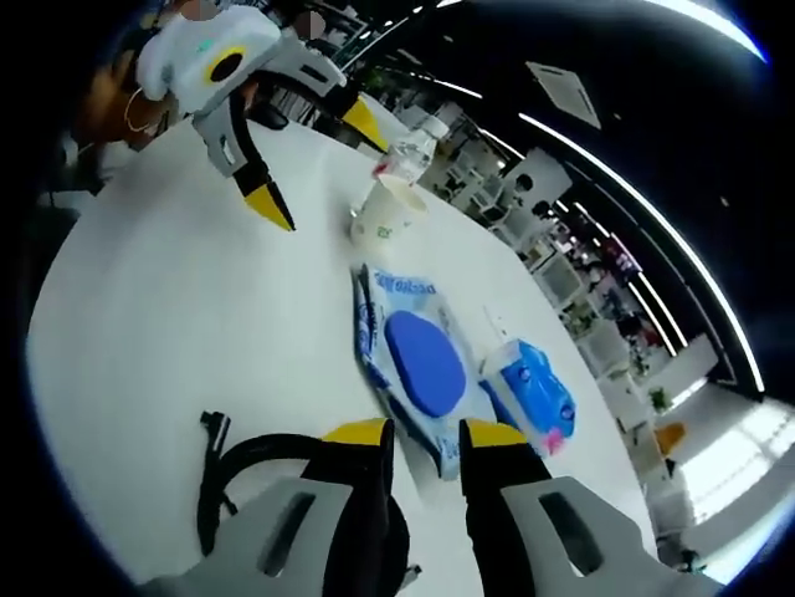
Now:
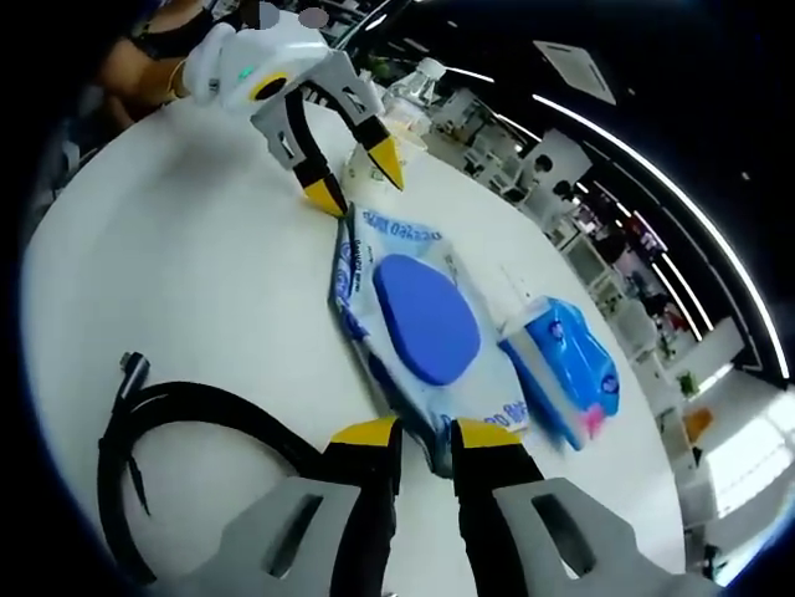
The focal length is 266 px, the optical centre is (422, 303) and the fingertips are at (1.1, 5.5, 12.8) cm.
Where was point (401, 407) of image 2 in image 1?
[416, 435]
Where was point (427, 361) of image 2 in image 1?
[429, 399]
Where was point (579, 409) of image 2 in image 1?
[541, 432]
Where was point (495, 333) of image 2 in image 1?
[476, 374]
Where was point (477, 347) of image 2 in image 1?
[464, 387]
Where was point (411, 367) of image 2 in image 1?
[418, 404]
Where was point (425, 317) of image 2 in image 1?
[426, 365]
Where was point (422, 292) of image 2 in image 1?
[423, 344]
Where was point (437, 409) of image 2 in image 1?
[439, 435]
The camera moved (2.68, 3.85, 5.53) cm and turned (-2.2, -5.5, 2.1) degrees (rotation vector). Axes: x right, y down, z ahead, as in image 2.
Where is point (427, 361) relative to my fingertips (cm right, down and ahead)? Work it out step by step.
In image 1: (429, 399)
Lens distortion: small
Without the rotation = (429, 399) rotated by (2.2, 5.5, -2.1) degrees = (458, 388)
Shift in x = 458 - 427 = 31 px
Pixels from centre = 458 - 422 = 36 px
Depth = (focal length × move right - pixels from centre × move ahead) / shift = (266 × 2.68 - 36 × 5.53) / 31 = (712.88 - 199.08) / 31 = 513.8 / 31 = 16.6 cm
Right of the camera = (x - centre x) × depth / focal length = (427 - 422) × 16.6 / 266 = 0.3 cm
Down from the camera = (y - centre y) × depth / focal length = (361 - 303) × 16.6 / 266 = 3.6 cm
From the fingertips = (right, down, depth) - fingertips = (0.3, 3.6, 16.6) - (1.1, 5.5, 12.8) = (-0.8, -1.9, 3.8) cm
Would the fingertips close on that exact spot? no
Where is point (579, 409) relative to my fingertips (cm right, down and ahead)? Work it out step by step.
In image 1: (541, 432)
Lens distortion: too large to triangulate
Depth by eye ≈ 20.3 cm
Right of the camera ≈ 14.8 cm
Down from the camera ≈ 10.0 cm
From the fingertips = (right, down, depth) - fingertips = (14.8, 10.0, 20.3) - (1.1, 5.5, 12.8) = (13.7, 4.5, 7.5) cm
Would the fingertips close on that exact spot? no
